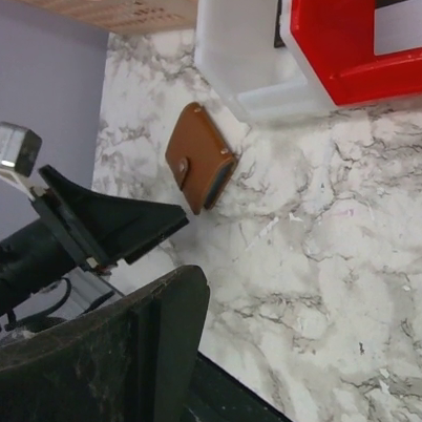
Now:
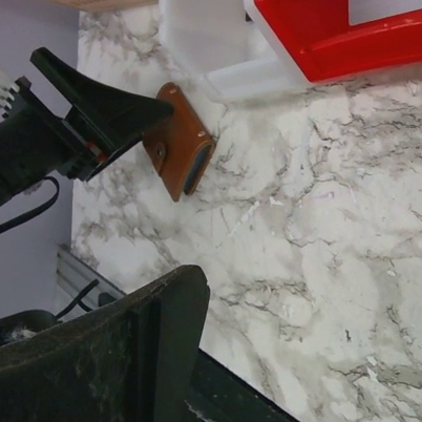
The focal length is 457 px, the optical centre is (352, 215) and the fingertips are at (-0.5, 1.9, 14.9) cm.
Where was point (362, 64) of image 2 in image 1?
[387, 91]
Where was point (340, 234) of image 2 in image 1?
[357, 250]
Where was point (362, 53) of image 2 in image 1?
[388, 80]
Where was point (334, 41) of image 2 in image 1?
[362, 68]
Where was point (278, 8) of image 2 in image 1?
[312, 37]
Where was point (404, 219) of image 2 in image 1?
[421, 237]
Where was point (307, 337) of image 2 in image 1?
[320, 349]
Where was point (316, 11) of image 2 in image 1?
[345, 40]
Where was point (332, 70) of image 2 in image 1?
[358, 95]
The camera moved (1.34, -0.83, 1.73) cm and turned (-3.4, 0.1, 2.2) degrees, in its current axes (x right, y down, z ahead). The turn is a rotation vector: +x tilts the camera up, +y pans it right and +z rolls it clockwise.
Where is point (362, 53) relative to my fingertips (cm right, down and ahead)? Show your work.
Same point in image 1: (388, 80)
Lens distortion: small
Without the rotation = (388, 80) rotated by (3.4, -0.1, -2.2) degrees = (382, 49)
Parallax in x = 382 - 362 = 20 px
Pixels from centre = 382 - 352 = 30 px
Depth = (focal length * move right - pixels from centre * move ahead) / parallax = (457 * 1.34 - 30 * 1.73) / 20 = (612.38 - 51.9) / 20 = 560.48 / 20 = 28.0 cm
Right of the camera = (x - centre x) * depth / focal length = (362 - 352) * 28.0 / 457 = 0.6 cm
Down from the camera = (y - centre y) * depth / focal length = (53 - 215) * 28.0 / 457 = -9.9 cm
From the fingertips = (right, down, depth) - fingertips = (0.6, -9.9, 28.0) - (-0.5, 1.9, 14.9) = (1.1, -11.8, 13.1) cm
Is that point where the fingertips would close? no
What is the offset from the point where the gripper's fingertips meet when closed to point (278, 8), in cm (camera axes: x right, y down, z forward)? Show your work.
Same point in image 1: (312, 37)
Lens distortion: small
Without the rotation = (312, 37) rotated by (3.4, -0.1, -2.2) degrees = (303, 7)
Parallax in x = 303 - 278 = 25 px
Pixels from centre = 303 - 352 = -49 px
Depth = (focal length * move right - pixels from centre * move ahead) / parallax = (457 * 1.34 - (-49) * 1.73) / 25 = (612.38 - (-84.77)) / 25 = 697.15 / 25 = 27.9 cm
Right of the camera = (x - centre x) * depth / focal length = (278 - 352) * 27.9 / 457 = -4.5 cm
Down from the camera = (y - centre y) * depth / focal length = (8 - 215) * 27.9 / 457 = -12.6 cm
From the fingertips = (right, down, depth) - fingertips = (-4.5, -12.6, 27.9) - (-0.5, 1.9, 14.9) = (-4.0, -14.5, 13.0) cm
Is that point where the fingertips would close? no
